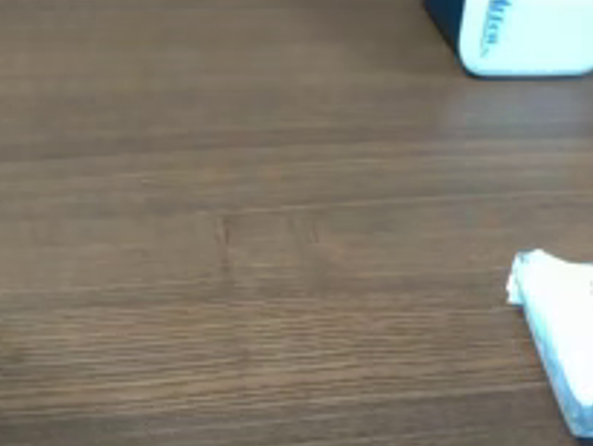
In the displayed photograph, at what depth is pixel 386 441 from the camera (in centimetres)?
30.1

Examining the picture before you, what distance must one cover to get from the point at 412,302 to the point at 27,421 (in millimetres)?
146

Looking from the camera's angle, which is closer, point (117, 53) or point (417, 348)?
point (417, 348)

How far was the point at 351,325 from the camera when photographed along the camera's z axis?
341 mm

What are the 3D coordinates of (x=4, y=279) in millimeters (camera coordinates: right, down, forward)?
(-107, 21, 340)

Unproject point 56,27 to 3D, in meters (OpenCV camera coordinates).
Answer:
(-0.125, -0.101, 0.491)

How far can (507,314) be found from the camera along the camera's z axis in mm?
356

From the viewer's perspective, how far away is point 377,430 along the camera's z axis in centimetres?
30.4

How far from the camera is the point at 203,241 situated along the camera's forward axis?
36.9 cm

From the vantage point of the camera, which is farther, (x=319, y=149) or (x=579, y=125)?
(x=579, y=125)

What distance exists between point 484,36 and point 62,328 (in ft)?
0.89

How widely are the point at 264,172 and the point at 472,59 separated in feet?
0.48

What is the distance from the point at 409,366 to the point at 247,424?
2.50 inches

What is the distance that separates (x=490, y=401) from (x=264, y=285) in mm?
93

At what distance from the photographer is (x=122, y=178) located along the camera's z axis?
0.40 metres

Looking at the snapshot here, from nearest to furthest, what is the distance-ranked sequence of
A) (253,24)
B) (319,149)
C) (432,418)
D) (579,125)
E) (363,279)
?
(432,418) → (363,279) → (319,149) → (579,125) → (253,24)

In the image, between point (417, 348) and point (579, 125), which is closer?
point (417, 348)

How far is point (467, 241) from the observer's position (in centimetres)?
38.8

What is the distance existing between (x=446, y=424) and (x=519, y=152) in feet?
0.58

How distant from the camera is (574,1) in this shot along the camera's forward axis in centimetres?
47.8

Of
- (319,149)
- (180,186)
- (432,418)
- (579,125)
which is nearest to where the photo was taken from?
(432,418)

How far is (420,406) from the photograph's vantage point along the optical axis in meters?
0.31

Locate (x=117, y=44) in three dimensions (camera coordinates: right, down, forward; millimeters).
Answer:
(-92, -91, 484)
